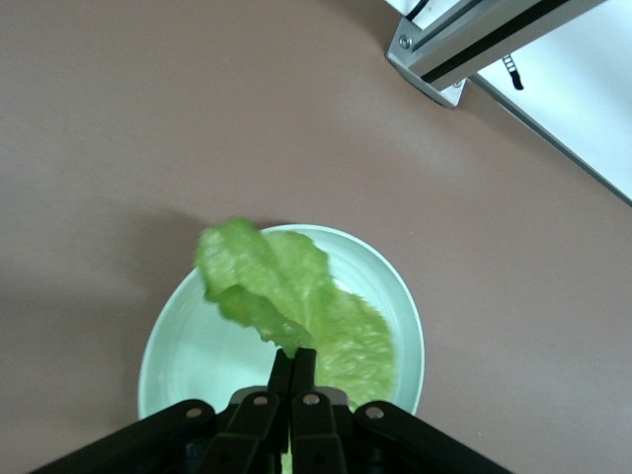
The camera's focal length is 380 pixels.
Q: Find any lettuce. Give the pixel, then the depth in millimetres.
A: x=296, y=302, 163mm
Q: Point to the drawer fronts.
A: no drawer fronts in this image
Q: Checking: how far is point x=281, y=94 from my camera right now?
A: around 278mm
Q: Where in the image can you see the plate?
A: x=187, y=346
